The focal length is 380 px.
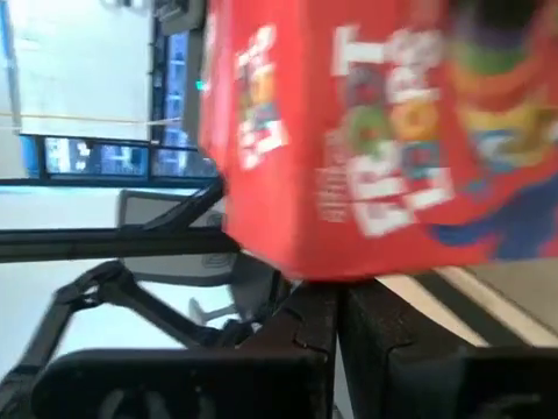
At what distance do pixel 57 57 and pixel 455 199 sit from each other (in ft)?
10.840

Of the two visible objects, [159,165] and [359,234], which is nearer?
[359,234]

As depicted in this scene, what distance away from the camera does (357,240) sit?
0.259 ft

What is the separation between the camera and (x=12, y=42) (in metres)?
2.631

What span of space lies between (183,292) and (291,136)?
211.8cm

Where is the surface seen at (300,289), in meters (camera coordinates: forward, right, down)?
(0.083, 0.005, 0.017)

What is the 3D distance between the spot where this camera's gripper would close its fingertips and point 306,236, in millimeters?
37

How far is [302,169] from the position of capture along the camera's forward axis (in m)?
0.074

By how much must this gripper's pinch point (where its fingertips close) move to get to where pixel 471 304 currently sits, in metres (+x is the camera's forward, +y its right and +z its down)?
(0.048, 0.066, 0.021)

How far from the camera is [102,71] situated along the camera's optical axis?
2875mm

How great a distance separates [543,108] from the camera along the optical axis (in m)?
0.094

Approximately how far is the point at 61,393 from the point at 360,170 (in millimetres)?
61

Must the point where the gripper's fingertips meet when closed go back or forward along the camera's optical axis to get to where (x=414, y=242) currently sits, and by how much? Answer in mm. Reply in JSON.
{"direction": "back", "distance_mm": 24}

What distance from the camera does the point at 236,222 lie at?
101 millimetres

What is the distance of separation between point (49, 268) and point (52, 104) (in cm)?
121.8

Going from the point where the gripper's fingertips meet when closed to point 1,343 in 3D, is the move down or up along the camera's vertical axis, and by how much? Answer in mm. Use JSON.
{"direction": "down", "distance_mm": 828}

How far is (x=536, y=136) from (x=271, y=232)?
7.3 centimetres

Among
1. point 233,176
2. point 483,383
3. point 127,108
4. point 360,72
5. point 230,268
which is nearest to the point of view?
point 483,383

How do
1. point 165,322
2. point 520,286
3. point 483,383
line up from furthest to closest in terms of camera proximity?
point 165,322 > point 520,286 > point 483,383

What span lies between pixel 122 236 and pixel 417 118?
1.773 ft

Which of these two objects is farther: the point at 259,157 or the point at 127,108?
the point at 127,108

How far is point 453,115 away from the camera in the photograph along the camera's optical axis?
0.084m

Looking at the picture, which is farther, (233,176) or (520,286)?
(520,286)

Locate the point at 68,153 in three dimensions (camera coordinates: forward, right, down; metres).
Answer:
(3.128, -1.709, -0.457)

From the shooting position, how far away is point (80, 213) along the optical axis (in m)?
3.139

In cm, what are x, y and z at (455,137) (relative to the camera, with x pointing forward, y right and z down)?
(8.4, 4.0, -1.6)

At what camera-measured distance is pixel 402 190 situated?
0.081 metres
